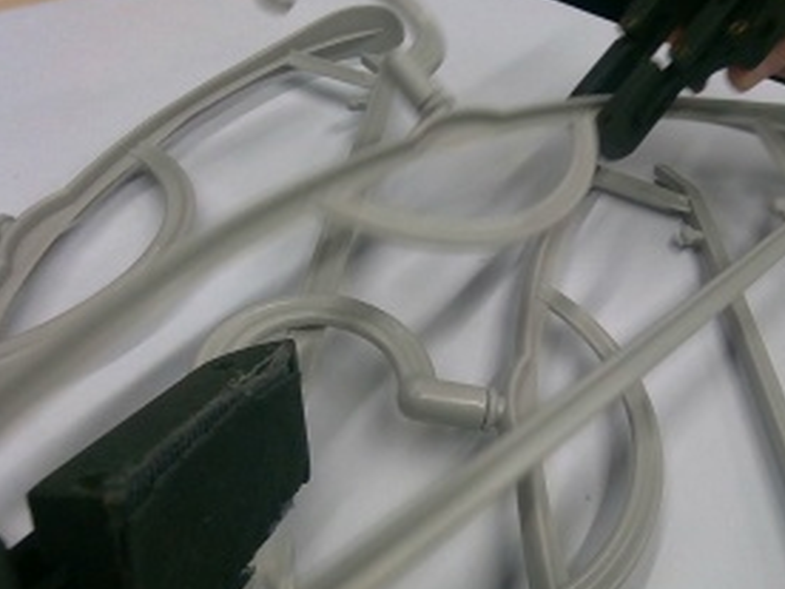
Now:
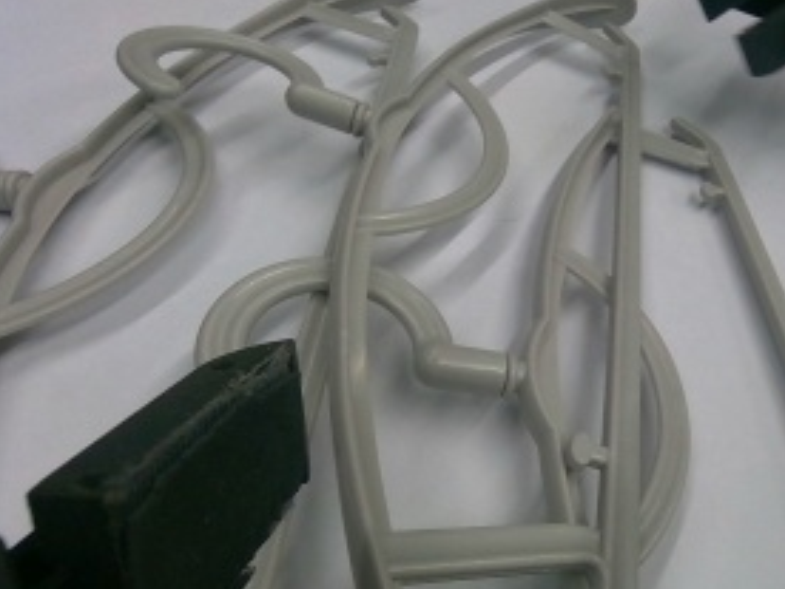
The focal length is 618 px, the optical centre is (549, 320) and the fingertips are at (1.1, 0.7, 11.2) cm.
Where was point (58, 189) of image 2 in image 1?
[41, 232]
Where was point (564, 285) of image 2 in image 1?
[546, 324]
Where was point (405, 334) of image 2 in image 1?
[390, 369]
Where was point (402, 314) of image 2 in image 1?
[388, 349]
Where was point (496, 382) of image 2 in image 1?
[476, 416]
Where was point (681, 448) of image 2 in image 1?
[653, 485]
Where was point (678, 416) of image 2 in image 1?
[652, 453]
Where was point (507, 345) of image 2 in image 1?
[488, 381]
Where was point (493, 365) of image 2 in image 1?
[474, 399]
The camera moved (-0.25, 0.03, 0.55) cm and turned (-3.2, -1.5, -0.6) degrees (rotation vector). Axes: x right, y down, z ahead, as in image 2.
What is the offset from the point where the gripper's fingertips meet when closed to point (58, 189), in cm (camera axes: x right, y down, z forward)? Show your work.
Same point in image 1: (41, 232)
Lens distortion: small
Corrected for the turn = (41, 232) rotated by (3.2, 1.5, 0.6) degrees = (64, 193)
Disparity in x = 64 - 58 = 6 px, too small to triangulate
Estimated depth: about 20.1 cm
Right of the camera: about -16.2 cm
Down from the camera: about -4.3 cm
From the fingertips = (right, down, depth) - fingertips = (-16.2, -4.3, 20.1) - (1.1, 0.7, 11.2) = (-17.3, -5.0, 8.9) cm
Between the fingers? no
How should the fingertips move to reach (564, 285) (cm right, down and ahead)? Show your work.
Same point in image 1: (546, 324)
Lens distortion: small
Corrected for the turn = (546, 324) rotated by (3.2, 1.5, 0.6) degrees = (562, 290)
Disparity in y = 290 - 285 = 5 px, too small to triangulate
Estimated depth: about 22.7 cm
Right of the camera = (x - centre x) * depth / focal length = (564 - 549) * 22.7 / 618 = 0.6 cm
Down from the camera = (y - centre y) * depth / focal length = (285 - 320) * 22.7 / 618 = -1.3 cm
From the fingertips = (right, down, depth) - fingertips = (0.6, -1.3, 22.7) - (1.1, 0.7, 11.2) = (-0.5, -2.0, 11.5) cm
Between the fingers? no
